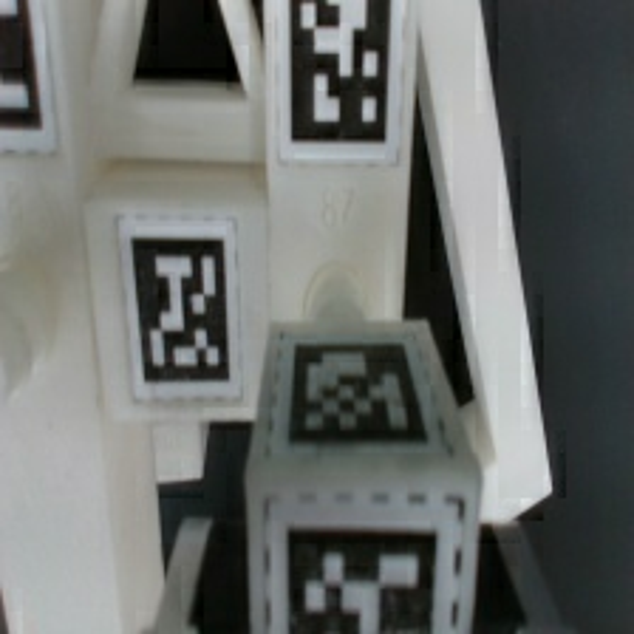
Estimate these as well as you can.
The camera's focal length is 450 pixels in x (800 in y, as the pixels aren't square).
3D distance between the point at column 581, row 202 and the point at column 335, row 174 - 15.3 cm
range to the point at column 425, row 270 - 20.5 cm
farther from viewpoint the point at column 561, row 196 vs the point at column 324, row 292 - The point at column 561, row 196
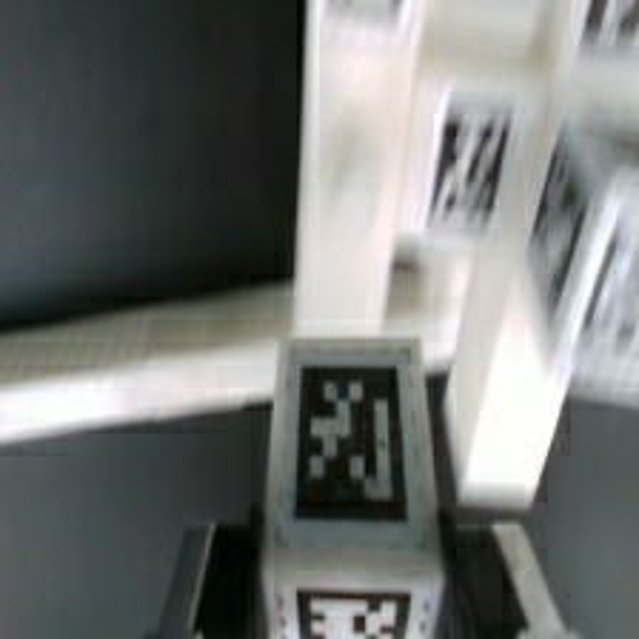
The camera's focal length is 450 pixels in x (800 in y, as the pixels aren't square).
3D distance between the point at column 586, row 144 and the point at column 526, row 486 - 8.7 cm
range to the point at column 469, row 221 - 14.0 cm
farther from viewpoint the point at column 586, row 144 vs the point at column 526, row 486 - The point at column 526, row 486
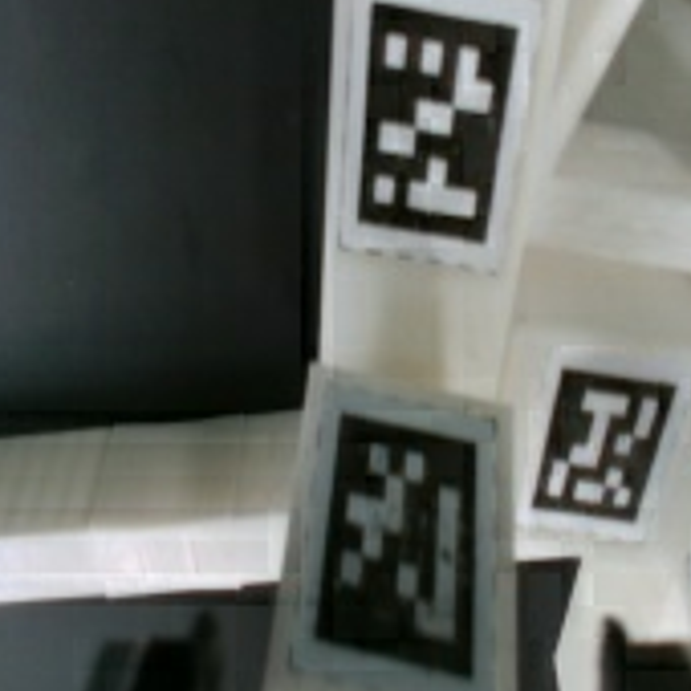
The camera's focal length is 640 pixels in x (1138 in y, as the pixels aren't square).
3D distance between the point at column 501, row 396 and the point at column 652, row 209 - 3.0 cm
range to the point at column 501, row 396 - 11.2 cm
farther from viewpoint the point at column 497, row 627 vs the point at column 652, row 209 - The point at column 652, row 209
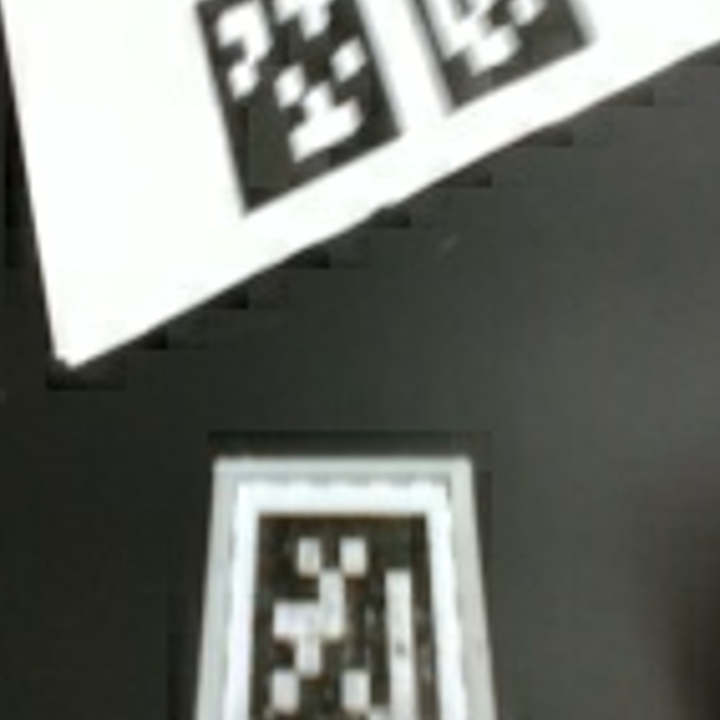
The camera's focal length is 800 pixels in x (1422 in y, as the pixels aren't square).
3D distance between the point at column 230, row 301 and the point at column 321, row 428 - 3.1 cm
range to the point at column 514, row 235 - 22.0 cm
